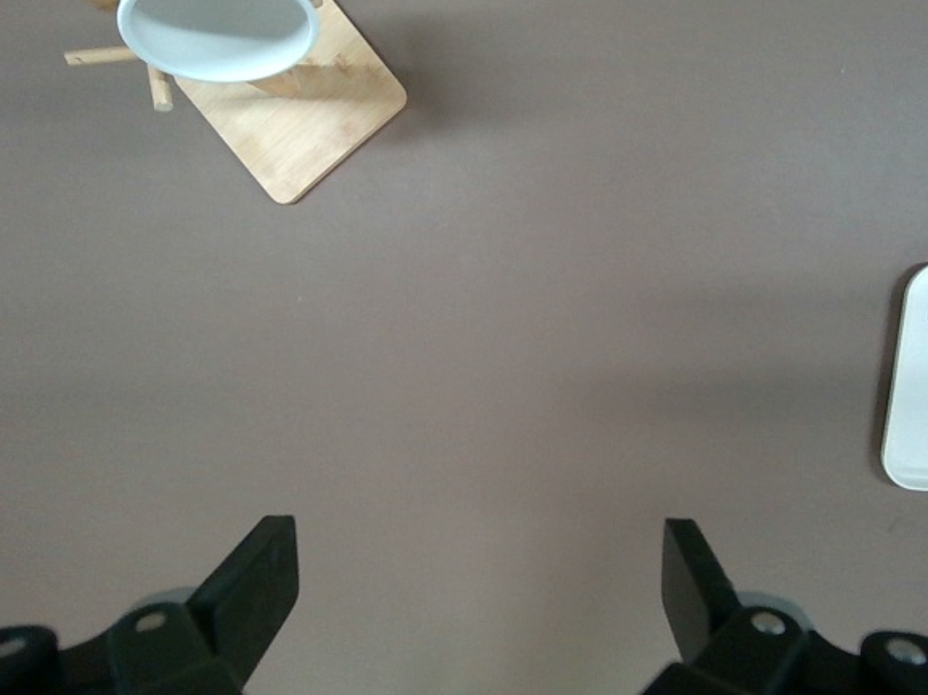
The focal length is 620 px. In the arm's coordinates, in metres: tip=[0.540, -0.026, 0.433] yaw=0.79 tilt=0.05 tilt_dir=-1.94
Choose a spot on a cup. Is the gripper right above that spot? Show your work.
Cup: pixel (215, 8)
Spot straight below the gripper: (528, 332)
Offset right in the picture: about -0.148 m
Offset up in the picture: about 0.204 m
Picture right, in the arm's axes = (cos(yaw), sin(yaw)) = (cos(0.79), sin(0.79)) = (0.704, 0.710)
Picture up, in the arm's axes = (-sin(yaw), cos(yaw)) = (-0.710, 0.704)
Move = offset right * picture right + offset up * picture up = -0.148 * (0.704, 0.710) + 0.204 * (-0.710, 0.704) = (-0.249, 0.039) m
Goal = tip + move = (0.540, -0.026) + (-0.249, 0.039) = (0.291, 0.013) m
Length of the move = sqrt((-0.249)^2 + 0.039^2) = 0.252 m
Lined up (within 0.02 m)? 0.252 >= 0.02, so no
